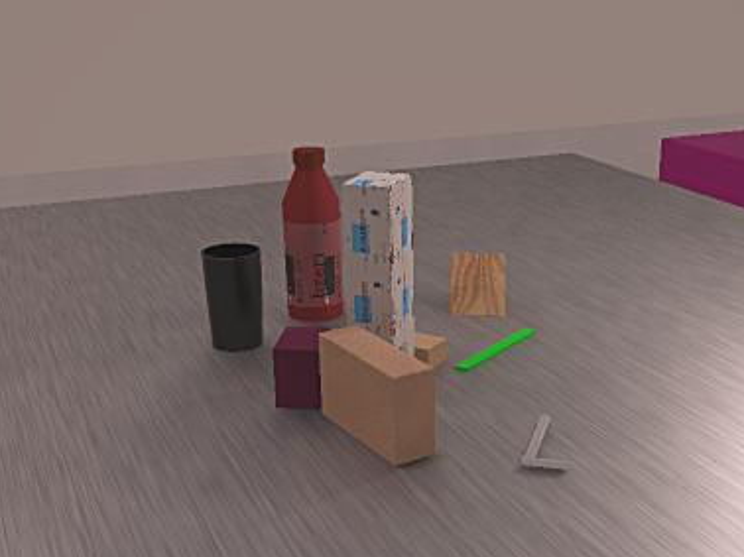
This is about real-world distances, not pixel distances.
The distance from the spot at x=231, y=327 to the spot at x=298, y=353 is 15.0 cm.
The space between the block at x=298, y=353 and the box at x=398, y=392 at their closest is 1.0 cm.
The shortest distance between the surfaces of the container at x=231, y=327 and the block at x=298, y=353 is 8.9 cm.
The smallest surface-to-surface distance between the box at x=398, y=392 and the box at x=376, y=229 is 1.3 cm.
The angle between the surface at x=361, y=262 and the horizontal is 90 deg.
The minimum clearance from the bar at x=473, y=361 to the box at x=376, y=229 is 4.4 cm.
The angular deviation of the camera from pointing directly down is 73 deg.
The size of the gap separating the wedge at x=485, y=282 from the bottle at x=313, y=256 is 10.5 cm.
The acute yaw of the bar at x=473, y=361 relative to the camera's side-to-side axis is 52 deg.
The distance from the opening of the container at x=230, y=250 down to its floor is 8.5 cm.
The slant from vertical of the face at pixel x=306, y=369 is 0 deg.
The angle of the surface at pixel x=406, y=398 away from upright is 0 deg.
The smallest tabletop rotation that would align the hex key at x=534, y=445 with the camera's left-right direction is 72 deg.
